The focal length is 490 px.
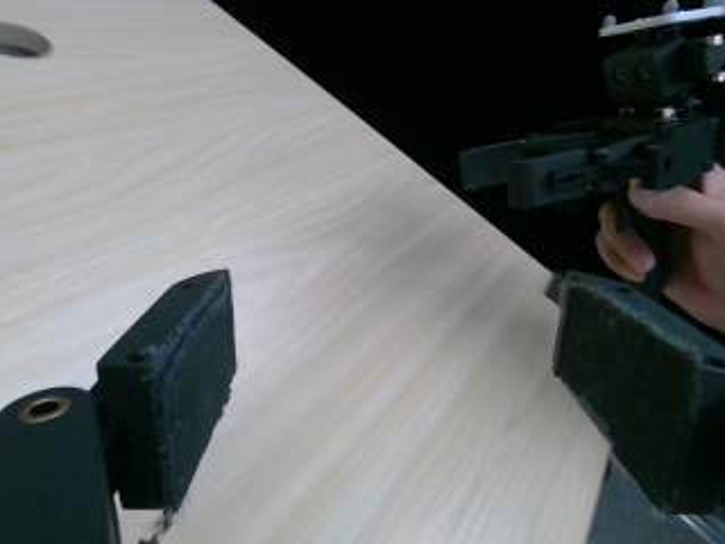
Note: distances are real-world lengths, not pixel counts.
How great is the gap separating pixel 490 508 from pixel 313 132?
0.341m

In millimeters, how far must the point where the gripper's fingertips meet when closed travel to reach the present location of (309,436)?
162

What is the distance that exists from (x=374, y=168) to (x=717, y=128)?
0.263m

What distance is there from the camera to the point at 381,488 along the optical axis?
0.250 m

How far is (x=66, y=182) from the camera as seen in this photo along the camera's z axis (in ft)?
0.964

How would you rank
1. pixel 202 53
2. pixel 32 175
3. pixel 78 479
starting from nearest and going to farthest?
pixel 78 479 < pixel 32 175 < pixel 202 53

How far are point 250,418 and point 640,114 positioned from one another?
28.1 cm

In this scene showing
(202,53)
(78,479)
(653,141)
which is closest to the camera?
(78,479)

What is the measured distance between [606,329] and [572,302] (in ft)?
0.036

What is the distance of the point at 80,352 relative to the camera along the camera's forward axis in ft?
0.754

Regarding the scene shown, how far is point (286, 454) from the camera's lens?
0.788ft

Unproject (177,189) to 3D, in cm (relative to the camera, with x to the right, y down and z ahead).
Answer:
(-12.5, -5.6, 33.1)

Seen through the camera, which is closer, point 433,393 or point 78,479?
point 78,479

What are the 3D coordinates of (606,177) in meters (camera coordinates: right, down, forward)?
(0.123, -0.048, 0.250)

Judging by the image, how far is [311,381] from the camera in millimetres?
274

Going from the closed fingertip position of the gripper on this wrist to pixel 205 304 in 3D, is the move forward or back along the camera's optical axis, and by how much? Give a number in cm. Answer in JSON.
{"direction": "back", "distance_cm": 2.8}

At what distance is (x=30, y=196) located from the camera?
0.906 ft

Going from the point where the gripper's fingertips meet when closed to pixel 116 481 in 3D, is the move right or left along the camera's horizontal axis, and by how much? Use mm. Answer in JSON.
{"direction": "left", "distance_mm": 42}

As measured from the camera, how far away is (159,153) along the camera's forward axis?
348 mm

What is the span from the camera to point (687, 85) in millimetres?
268

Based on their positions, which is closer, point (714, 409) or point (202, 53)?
point (714, 409)

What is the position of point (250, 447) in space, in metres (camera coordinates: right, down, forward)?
(-0.054, 0.084, 0.235)

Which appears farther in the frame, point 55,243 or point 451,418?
point 451,418

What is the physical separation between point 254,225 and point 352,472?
0.176m

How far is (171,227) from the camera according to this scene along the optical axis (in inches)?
12.00

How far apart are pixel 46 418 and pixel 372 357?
251 mm

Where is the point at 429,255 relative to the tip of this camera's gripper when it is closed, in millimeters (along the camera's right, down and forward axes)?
(47, -21, 291)
